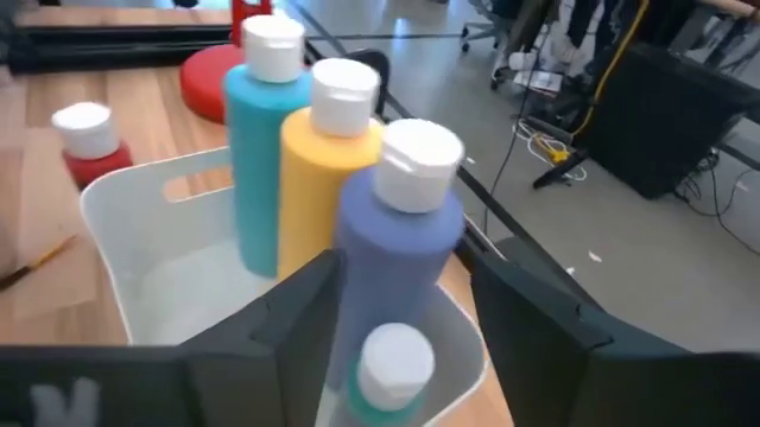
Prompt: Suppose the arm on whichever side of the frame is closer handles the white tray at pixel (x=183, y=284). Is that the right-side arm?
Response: No.

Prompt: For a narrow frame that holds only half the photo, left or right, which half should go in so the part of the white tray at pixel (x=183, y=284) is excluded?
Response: Right.

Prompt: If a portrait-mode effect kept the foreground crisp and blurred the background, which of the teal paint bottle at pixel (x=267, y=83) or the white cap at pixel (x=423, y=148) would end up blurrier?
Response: The teal paint bottle.

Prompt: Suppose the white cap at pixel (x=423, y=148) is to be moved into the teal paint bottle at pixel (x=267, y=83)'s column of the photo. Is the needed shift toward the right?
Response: No.

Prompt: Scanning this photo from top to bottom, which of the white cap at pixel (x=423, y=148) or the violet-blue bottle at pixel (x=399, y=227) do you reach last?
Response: The violet-blue bottle.

